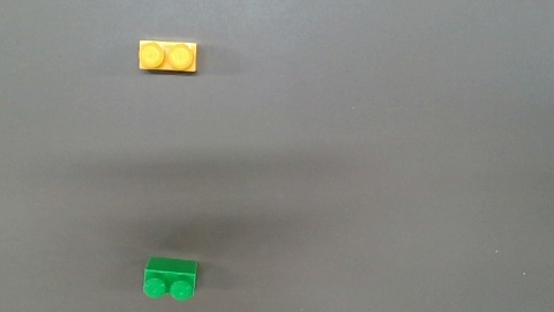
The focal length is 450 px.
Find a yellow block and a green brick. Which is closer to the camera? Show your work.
Yellow block: pixel (157, 54), depth ≈ 48.4 cm
Green brick: pixel (172, 276), depth ≈ 54.4 cm
Comparison: 48.4 < 54.4
Closer: yellow block
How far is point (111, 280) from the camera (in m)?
0.587
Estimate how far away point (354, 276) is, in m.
0.591
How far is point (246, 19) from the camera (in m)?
0.520
